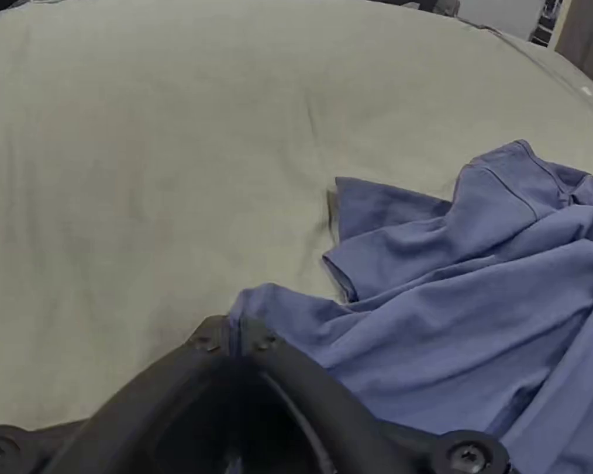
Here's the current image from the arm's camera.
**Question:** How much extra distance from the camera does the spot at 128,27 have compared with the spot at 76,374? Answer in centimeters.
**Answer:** 31.0

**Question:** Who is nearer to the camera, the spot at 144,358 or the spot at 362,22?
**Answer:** spot at 144,358

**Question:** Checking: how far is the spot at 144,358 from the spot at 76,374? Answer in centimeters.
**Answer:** 4.4

